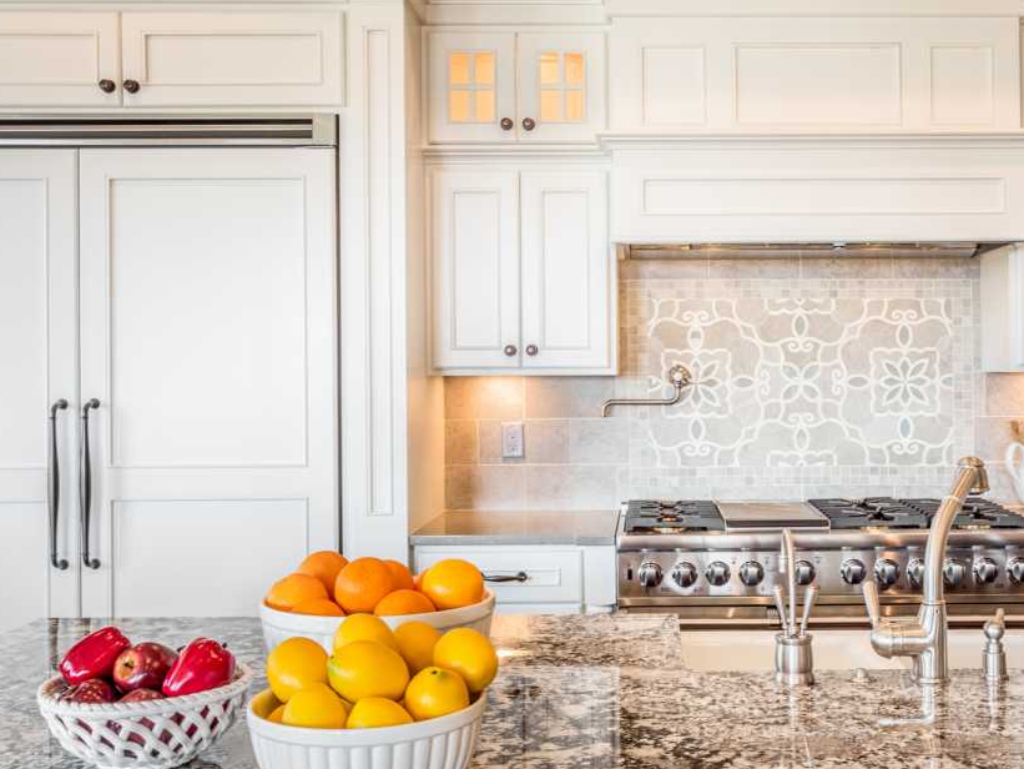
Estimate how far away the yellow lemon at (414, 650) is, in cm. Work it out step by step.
Opposite edges: (415, 620), (415, 673)
Actual size ≈ 5.4 cm
Size in the image = 673 - 620 = 53 px
Focal length ≈ 1050 px
Depth = focal length * actual size / size in the image = 1050 * 5.4 / 53 = 107.0 cm
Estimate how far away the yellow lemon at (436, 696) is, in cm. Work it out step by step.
Opposite edges: (403, 697), (470, 697)
Actual size ≈ 5.9 cm
Size in the image = 470 - 403 = 67 px
Depth = focal length * actual size / size in the image = 1050 * 5.9 / 67 = 92.5 cm
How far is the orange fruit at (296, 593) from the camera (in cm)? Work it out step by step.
Opposite edges: (264, 602), (325, 586)
Actual size ≈ 8.1 cm
Size in the image = sqrt((325 - 264)^2 + (602 - 586)^2) = 63 px
Depth = focal length * actual size / size in the image = 1050 * 8.1 / 63 = 135.0 cm
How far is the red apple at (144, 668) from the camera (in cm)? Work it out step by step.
Opposite edges: (112, 667), (171, 667)
Actual size ≈ 6.2 cm
Size in the image = 171 - 112 = 59 px
Depth = focal length * actual size / size in the image = 1050 * 6.2 / 59 = 110.3 cm
